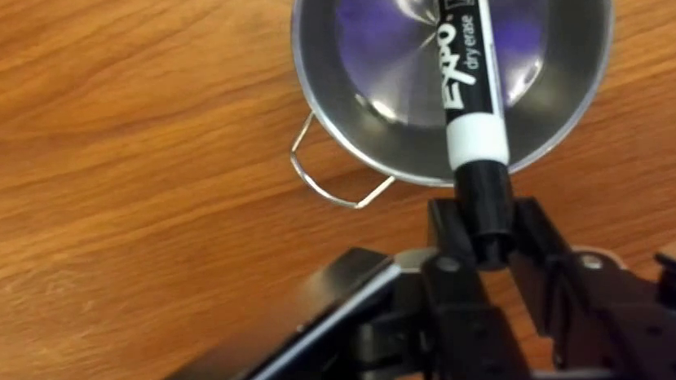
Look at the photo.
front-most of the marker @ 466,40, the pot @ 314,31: marker
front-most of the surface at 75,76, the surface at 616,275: surface at 616,275
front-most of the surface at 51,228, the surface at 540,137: surface at 540,137
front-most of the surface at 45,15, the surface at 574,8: surface at 574,8
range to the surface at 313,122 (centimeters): 26.3
